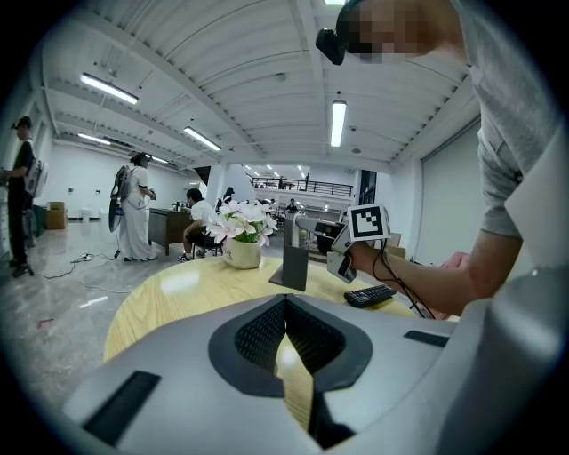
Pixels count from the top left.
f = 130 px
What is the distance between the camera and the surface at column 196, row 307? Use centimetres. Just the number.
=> 17.4
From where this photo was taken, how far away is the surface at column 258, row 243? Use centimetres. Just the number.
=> 36.2
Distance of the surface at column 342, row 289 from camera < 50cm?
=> yes
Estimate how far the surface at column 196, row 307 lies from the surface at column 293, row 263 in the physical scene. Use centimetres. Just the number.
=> 21.3
